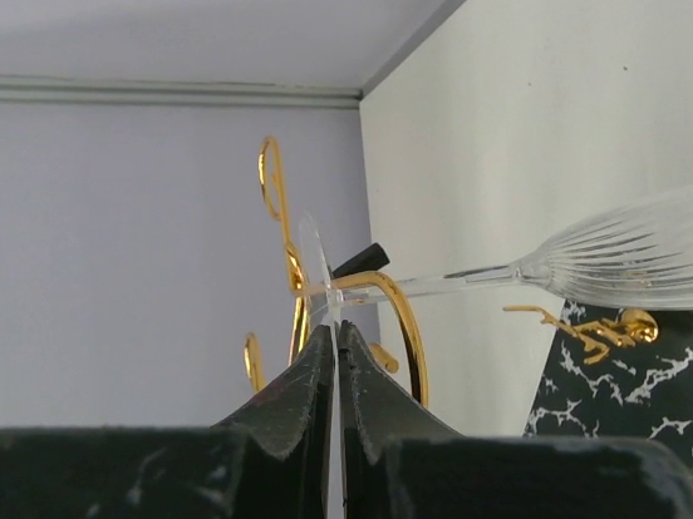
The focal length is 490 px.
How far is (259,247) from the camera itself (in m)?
0.839

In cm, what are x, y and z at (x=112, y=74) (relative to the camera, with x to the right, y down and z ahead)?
(-35.2, -27.8, 74.1)

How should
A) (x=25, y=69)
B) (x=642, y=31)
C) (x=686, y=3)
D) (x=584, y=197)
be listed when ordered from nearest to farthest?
(x=686, y=3) → (x=642, y=31) → (x=584, y=197) → (x=25, y=69)

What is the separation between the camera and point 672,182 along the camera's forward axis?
32.9 cm

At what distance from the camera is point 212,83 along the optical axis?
0.800 metres

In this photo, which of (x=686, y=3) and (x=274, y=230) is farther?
(x=274, y=230)

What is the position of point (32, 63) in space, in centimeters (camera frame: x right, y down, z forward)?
(-44.0, -27.5, 68.9)

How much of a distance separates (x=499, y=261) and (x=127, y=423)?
2.012 feet

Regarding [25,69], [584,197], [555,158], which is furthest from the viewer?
[25,69]

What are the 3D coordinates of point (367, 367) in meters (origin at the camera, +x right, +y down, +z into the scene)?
(0.004, 0.023, 0.104)

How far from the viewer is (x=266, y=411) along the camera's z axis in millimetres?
82

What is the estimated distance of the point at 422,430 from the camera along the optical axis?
0.240 ft

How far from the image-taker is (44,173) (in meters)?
0.741

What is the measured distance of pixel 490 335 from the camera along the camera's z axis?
540 millimetres

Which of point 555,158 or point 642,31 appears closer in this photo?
point 642,31

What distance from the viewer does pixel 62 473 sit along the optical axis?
32mm

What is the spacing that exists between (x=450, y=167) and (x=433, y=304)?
0.596ft

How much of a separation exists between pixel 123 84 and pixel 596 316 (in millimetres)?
737

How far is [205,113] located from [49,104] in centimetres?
22.9

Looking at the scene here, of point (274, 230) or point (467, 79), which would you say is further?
point (274, 230)

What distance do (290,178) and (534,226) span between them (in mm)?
499

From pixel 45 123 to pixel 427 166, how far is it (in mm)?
576

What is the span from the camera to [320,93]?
2.821ft
